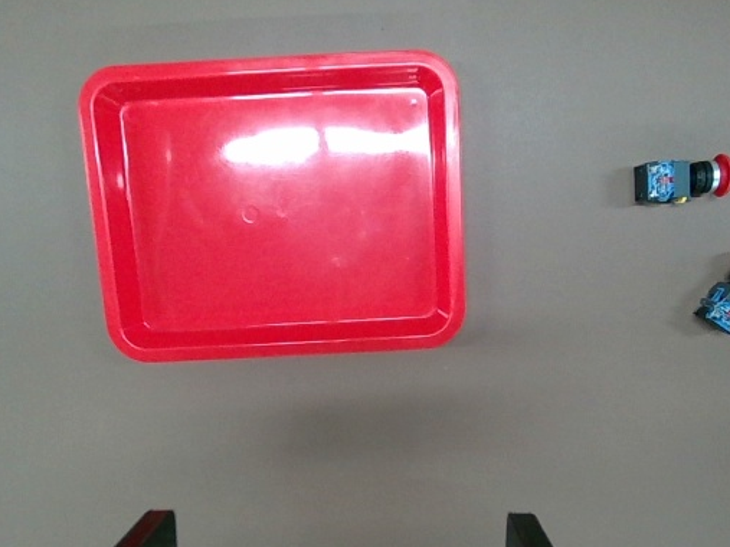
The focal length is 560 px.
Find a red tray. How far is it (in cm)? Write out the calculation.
Position in the image: (275, 206)
Edge pixels: (92, 216), (461, 197)
Apparent span = sqrt((461 - 92)^2 + (216 - 197)^2) = 369 px
True span ≈ 33.1 cm
Distance = focal length * true span / apparent span = 560 * 33.1 / 369 = 50.2 cm
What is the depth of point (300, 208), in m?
0.522
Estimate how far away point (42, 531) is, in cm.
57.8
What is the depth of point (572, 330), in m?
0.548
